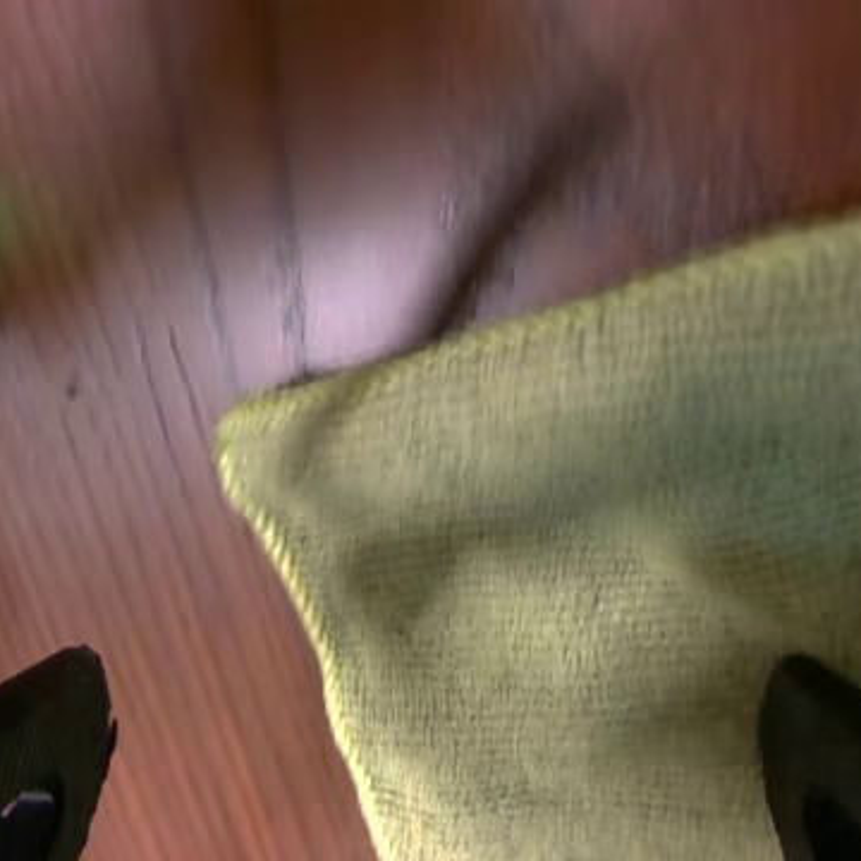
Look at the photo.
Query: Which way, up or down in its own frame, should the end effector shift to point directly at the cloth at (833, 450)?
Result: Up
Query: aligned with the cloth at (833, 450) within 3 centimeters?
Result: No
